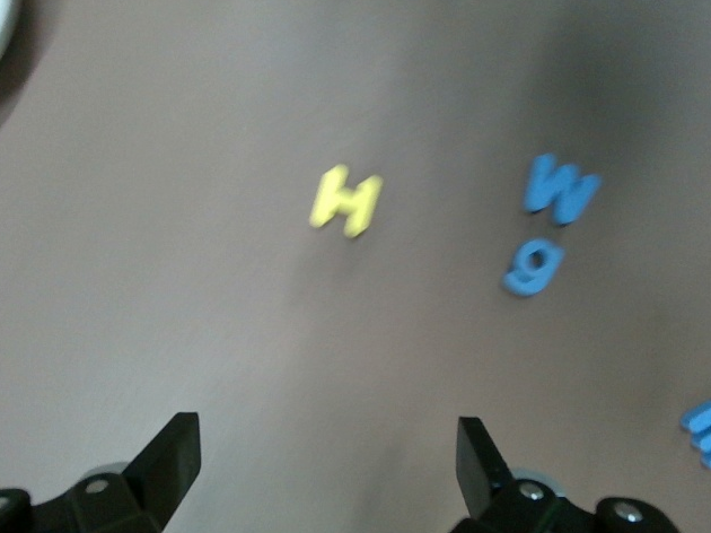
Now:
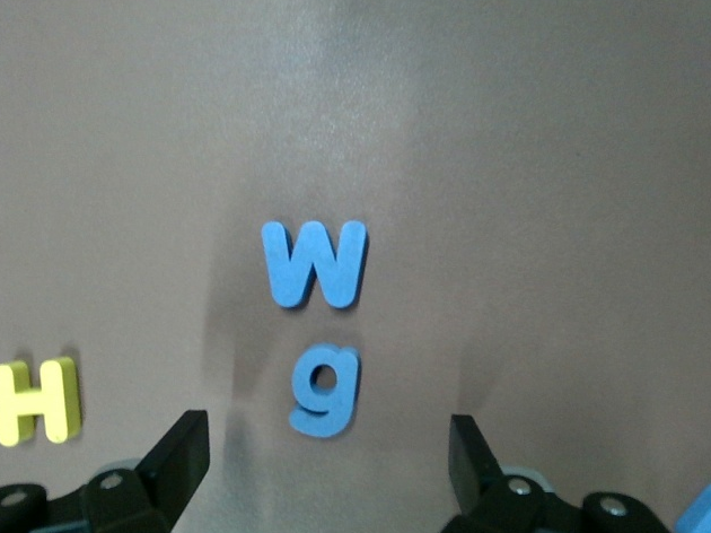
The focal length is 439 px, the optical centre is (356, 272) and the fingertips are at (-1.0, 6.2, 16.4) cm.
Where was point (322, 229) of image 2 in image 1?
[577, 171]
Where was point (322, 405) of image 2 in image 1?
[529, 275]
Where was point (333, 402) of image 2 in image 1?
[537, 275]
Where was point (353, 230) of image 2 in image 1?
[593, 180]
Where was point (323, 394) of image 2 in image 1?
[532, 269]
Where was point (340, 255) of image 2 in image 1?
[580, 191]
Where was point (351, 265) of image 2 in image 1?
[584, 200]
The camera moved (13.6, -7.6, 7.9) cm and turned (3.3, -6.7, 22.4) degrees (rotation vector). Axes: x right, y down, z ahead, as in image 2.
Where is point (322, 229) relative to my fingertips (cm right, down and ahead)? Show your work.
In image 1: (577, 171)
Lens distortion: small
Corrected for the turn = (577, 171) rotated by (-3.3, 6.7, -22.4) degrees = (585, 102)
Shift in x = 585 − 322 = 263 px
Pixels from centre = 585 − 356 = 229 px
Depth = (focal length × move right − pixels from centre × move ahead) ÷ shift = (439 × 13.6 − 229 × 7.9) ÷ 263 = (5970.4 − 1809.1) ÷ 263 = 4161.3 ÷ 263 = 15.8 cm
Right of the camera = (x − centre x) × depth ÷ focal length = (322 − 356) × 15.8 ÷ 439 = -1.2 cm
Down from the camera = (y − centre y) × depth ÷ focal length = (229 − 272) × 15.8 ÷ 439 = -1.5 cm
From the fingertips = (right, down, depth) − fingertips = (-1.2, -1.5, 15.8) − (-1.0, 6.2, 16.4) = (-0.2, -7.7, -0.6) cm
Would closing now pinch that exact spot? no
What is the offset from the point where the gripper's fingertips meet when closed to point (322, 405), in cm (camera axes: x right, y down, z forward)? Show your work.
In image 1: (529, 275)
Lens distortion: small
Corrected for the turn = (529, 275) rotated by (-3.3, 6.7, -22.4) degrees = (582, 221)
Shift in x = 582 − 322 = 260 px
Pixels from centre = 582 − 356 = 226 px
Depth = (focal length × move right − pixels from centre × move ahead) ÷ shift = (439 × 13.6 − 226 × 7.9) ÷ 260 = (5970.4 − 1785.4) ÷ 260 = 4185 ÷ 260 = 16.1 cm
Right of the camera = (x − centre x) × depth ÷ focal length = (322 − 356) × 16.1 ÷ 439 = -1.2 cm
Down from the camera = (y − centre y) × depth ÷ focal length = (405 − 272) × 16.1 ÷ 439 = 4.9 cm
From the fingertips = (right, down, depth) − fingertips = (-1.2, 4.9, 16.1) − (-1.0, 6.2, 16.4) = (-0.2, -1.3, -0.3) cm
Would closing now pinch that exact spot? maybe
